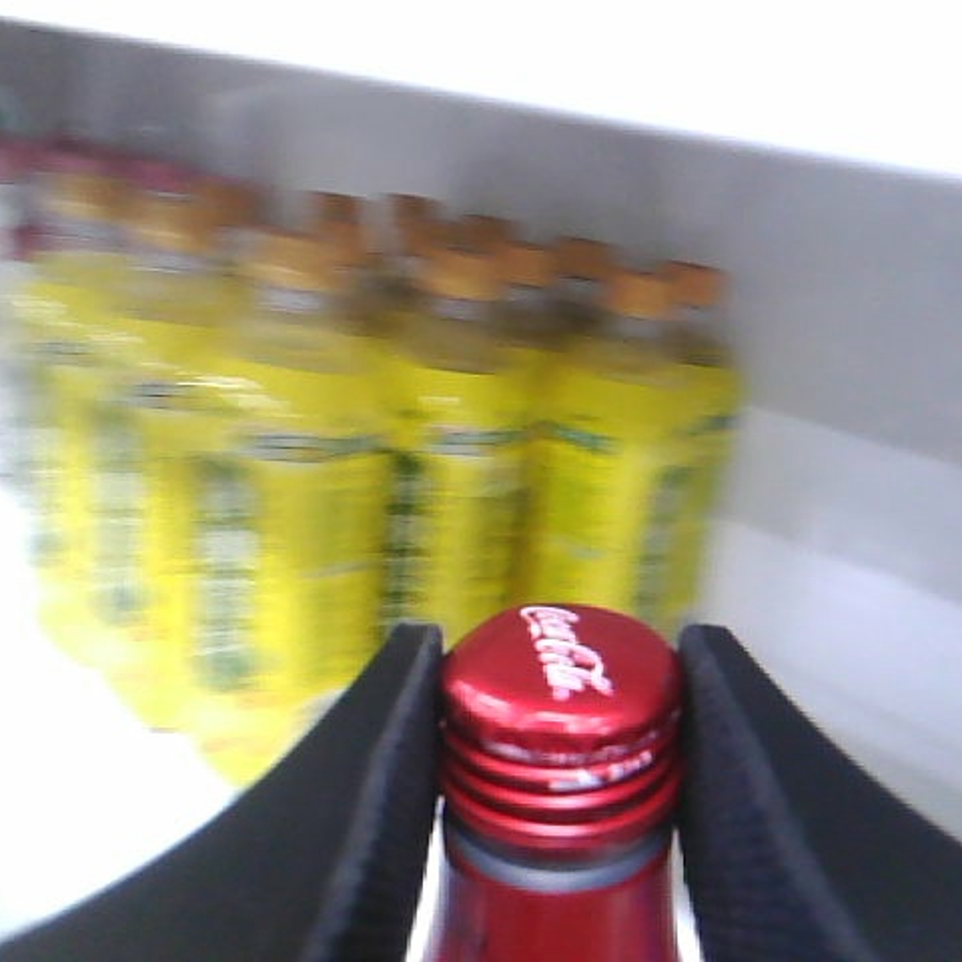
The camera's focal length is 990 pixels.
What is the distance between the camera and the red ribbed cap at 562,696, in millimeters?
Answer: 102 mm
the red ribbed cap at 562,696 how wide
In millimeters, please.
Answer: 24 mm
